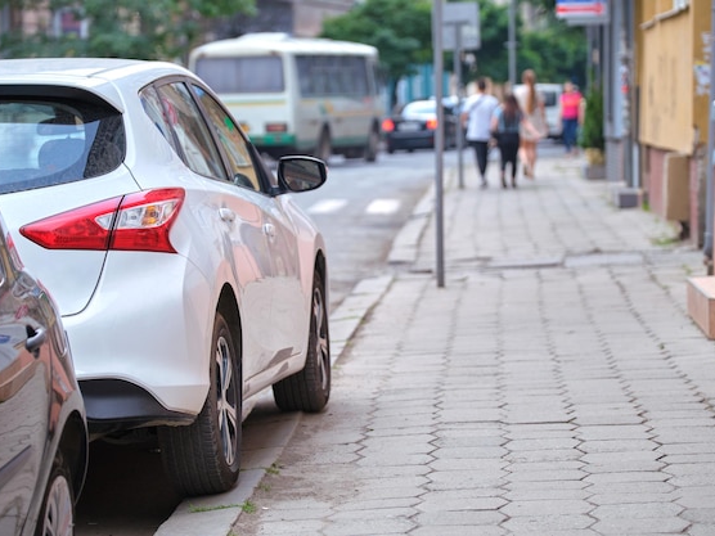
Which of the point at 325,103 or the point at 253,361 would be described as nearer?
the point at 253,361

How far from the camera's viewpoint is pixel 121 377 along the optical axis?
523 centimetres

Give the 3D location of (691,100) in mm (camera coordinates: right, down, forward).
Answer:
(3101, -1554, 15844)

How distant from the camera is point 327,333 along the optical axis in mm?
8046

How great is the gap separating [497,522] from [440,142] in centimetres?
795

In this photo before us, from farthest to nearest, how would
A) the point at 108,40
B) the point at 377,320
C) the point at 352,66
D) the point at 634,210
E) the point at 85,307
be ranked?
the point at 352,66 > the point at 108,40 > the point at 634,210 > the point at 377,320 > the point at 85,307

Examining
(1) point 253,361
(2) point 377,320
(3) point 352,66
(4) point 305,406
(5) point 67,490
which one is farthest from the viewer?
(3) point 352,66

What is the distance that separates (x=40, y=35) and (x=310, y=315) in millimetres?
28958

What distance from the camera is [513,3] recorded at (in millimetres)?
62264

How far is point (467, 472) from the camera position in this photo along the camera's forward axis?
6.16 m

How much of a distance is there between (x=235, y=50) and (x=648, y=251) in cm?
2244

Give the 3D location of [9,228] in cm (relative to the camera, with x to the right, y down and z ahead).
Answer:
(-108, -12, 525)

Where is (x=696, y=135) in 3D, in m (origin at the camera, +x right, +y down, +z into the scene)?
(2.99, -1.17, 15.05)

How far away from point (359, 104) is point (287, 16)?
25969 millimetres

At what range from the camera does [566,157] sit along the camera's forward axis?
130 ft

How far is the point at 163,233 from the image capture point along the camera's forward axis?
539cm

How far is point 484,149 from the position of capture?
27.4 m

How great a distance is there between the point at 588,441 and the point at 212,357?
1811 millimetres

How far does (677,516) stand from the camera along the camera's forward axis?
17.4 ft

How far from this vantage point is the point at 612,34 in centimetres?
2598

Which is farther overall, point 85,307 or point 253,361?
point 253,361

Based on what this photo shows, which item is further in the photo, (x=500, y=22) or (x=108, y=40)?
(x=500, y=22)

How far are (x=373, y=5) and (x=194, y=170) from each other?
216ft
